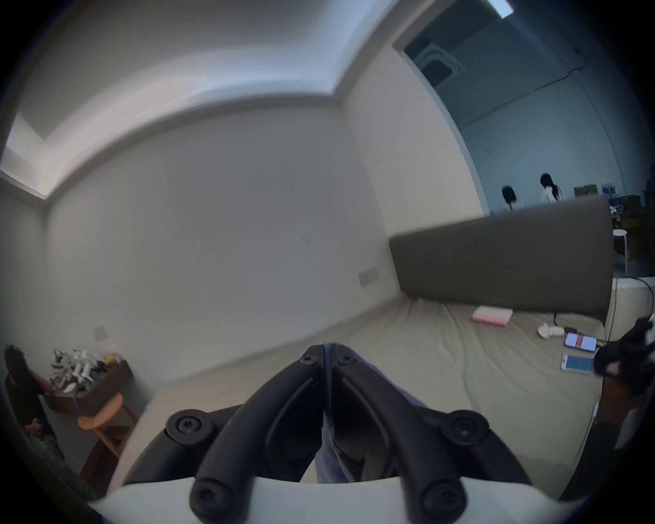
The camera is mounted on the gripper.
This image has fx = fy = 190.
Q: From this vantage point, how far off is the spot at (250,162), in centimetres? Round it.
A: 116 cm
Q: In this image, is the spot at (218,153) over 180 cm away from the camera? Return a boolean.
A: false
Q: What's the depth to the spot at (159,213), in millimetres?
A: 925 mm
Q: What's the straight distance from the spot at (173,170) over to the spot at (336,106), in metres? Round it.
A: 1.49 m
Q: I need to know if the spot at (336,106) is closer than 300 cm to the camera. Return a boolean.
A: true
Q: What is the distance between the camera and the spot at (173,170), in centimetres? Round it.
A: 95 cm
